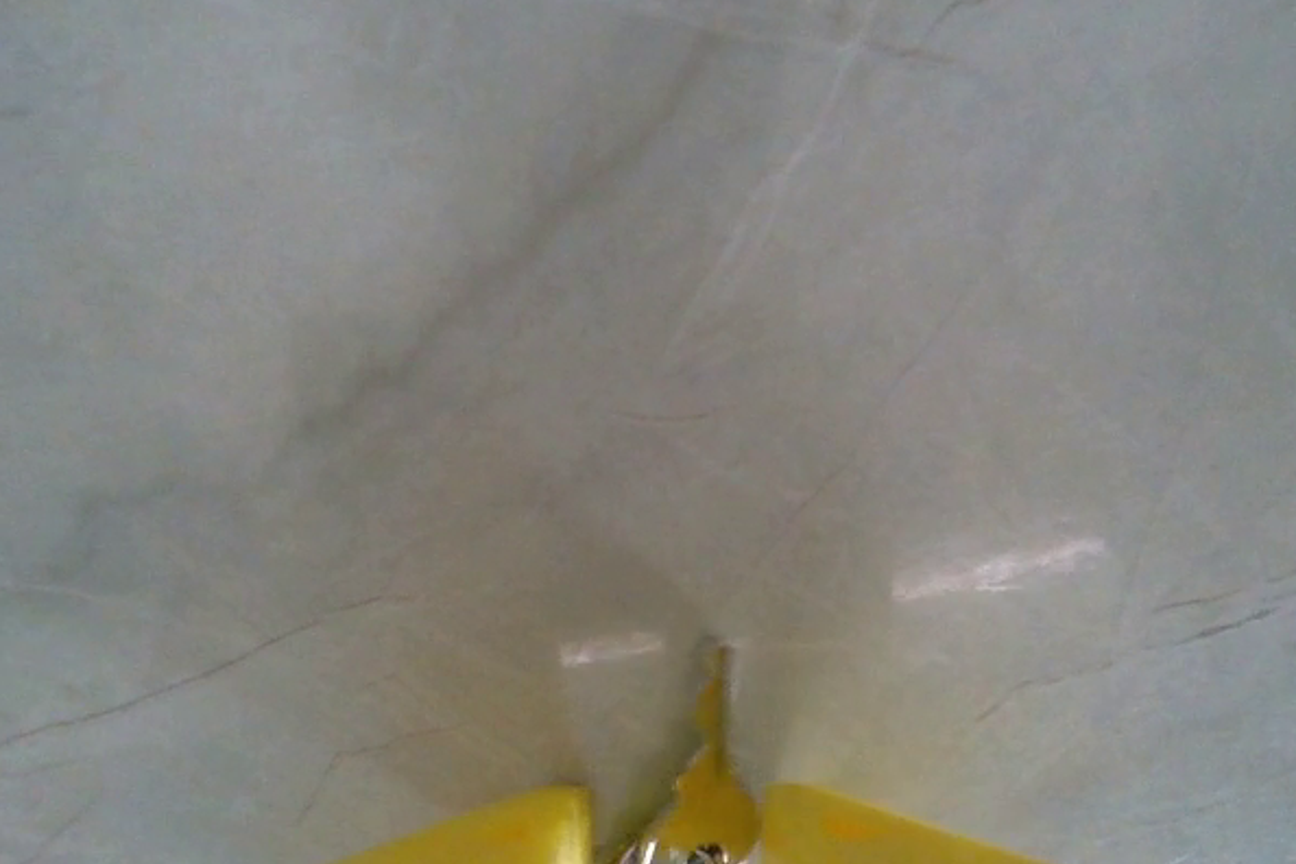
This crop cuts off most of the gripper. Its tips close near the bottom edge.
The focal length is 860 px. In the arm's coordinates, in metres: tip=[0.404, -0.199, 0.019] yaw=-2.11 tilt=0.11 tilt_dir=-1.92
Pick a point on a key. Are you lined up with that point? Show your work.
Key: pixel (712, 797)
Spot straight below the gripper: (673, 828)
Gap right in the picture ≈ 0.004 m
Gap up in the picture ≈ 0.005 m
Picture right, in the arm's axes = (cos(yaw), sin(yaw)) = (cos(-2.11), sin(-2.11)) = (-0.513, -0.858)
Picture up, in the arm's axes = (-sin(yaw), cos(yaw)) = (0.858, -0.513)
Move = gap right × picture right + gap up × picture up = 0.004 × (-0.513, -0.858) + 0.005 × (0.858, -0.513) = (0.002, -0.006) m
Goal = tip + move = (0.404, -0.199) + (0.002, -0.006) = (0.406, -0.205) m
Distance to move = √(0.002² + (-0.006)²) = 0.006 m
Lined up (within 0.02 m)? 0.006 < 0.02, so yes
